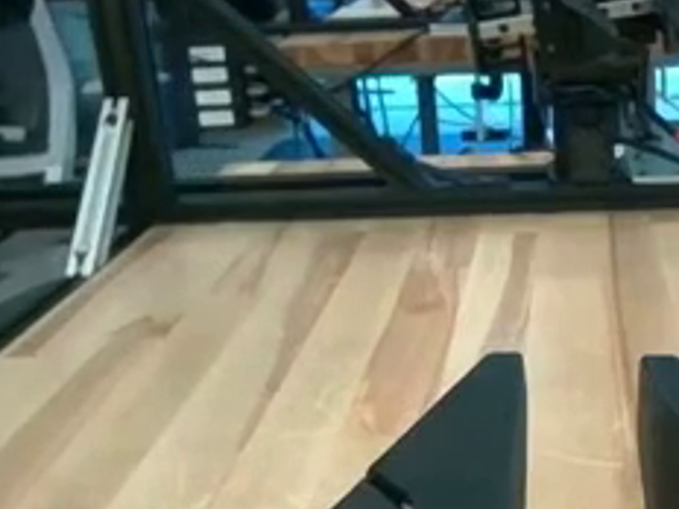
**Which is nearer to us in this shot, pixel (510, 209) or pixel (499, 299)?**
Pixel (499, 299).

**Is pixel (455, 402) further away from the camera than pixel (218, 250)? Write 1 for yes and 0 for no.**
0

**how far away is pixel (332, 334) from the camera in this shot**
58.3 centimeters.

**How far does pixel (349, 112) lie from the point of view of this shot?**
79.2 centimeters.

